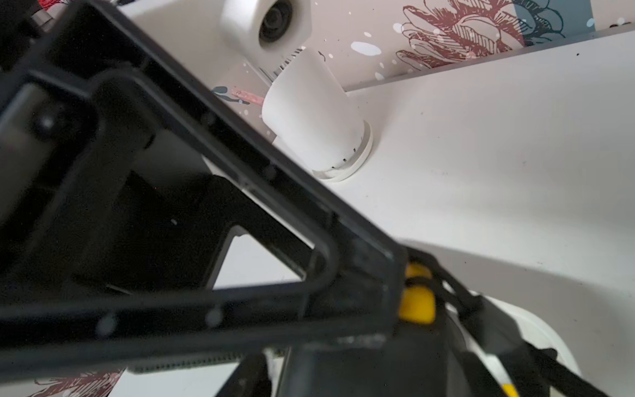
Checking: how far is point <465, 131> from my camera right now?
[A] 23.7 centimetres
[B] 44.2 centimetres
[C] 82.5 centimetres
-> [B]
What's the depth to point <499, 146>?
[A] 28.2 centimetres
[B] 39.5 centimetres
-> [B]
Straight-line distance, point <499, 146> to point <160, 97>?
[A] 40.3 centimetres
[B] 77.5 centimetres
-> [A]
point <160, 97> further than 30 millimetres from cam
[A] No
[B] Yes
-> [B]
